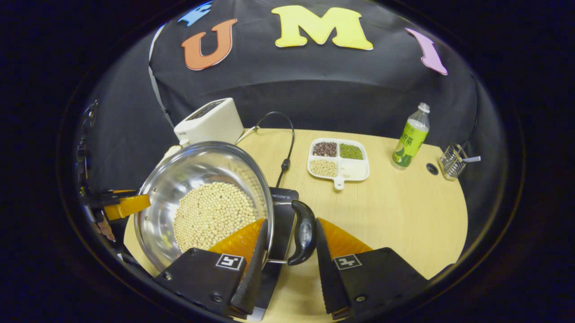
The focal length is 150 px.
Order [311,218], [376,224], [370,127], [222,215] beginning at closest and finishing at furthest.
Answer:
[311,218]
[222,215]
[376,224]
[370,127]

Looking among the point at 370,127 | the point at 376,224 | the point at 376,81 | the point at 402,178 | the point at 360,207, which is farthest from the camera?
the point at 370,127

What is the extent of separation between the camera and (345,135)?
1.528ft

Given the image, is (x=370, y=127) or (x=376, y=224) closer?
(x=376, y=224)

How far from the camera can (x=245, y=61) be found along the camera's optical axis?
42.2 centimetres

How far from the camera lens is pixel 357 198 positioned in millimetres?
290

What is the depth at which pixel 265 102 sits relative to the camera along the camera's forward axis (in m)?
0.574

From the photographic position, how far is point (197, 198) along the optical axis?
0.764 feet

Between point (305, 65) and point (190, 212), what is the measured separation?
0.621 meters

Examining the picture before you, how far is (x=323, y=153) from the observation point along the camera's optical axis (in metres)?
0.394

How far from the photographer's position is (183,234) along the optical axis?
0.181 metres

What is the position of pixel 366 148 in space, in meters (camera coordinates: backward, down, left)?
(-0.408, -0.059, -0.246)

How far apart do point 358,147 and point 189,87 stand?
81.7cm

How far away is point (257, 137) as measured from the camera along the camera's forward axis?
50.5cm

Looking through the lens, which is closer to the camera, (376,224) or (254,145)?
(376,224)

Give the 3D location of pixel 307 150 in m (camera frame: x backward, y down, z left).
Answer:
(-0.425, -0.048, -0.054)

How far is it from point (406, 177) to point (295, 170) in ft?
1.048

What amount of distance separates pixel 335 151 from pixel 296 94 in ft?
1.075

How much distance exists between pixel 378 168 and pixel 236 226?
0.371 meters

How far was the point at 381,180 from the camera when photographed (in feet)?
1.034

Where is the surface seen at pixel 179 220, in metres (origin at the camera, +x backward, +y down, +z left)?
(-0.202, 0.124, 0.213)

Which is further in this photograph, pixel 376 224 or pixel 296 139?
pixel 296 139

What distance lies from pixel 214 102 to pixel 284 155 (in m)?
0.358
